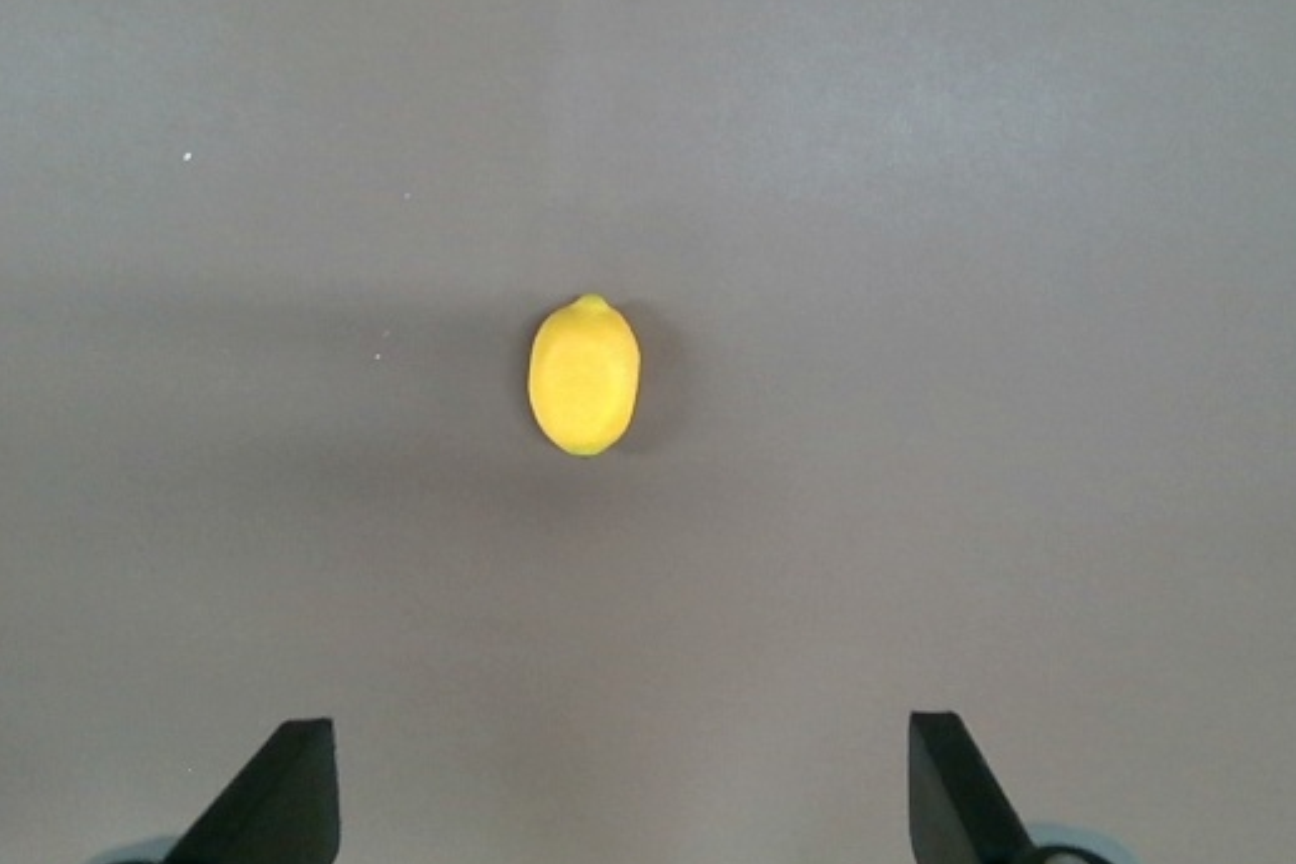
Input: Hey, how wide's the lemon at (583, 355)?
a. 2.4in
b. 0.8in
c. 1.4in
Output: a. 2.4in
